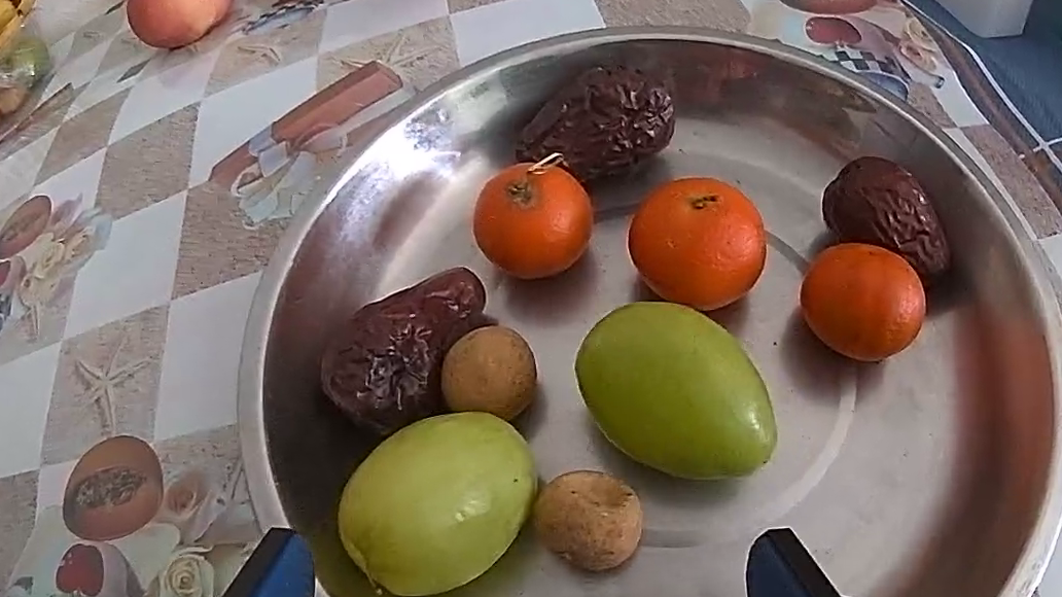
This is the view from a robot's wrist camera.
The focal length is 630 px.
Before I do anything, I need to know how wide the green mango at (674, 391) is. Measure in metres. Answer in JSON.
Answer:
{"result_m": 0.039}
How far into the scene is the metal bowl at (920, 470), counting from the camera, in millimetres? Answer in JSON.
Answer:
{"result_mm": 152}
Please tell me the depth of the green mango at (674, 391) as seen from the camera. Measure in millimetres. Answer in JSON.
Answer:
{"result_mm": 142}
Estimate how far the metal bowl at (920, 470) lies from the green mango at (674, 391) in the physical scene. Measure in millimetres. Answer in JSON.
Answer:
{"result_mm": 82}
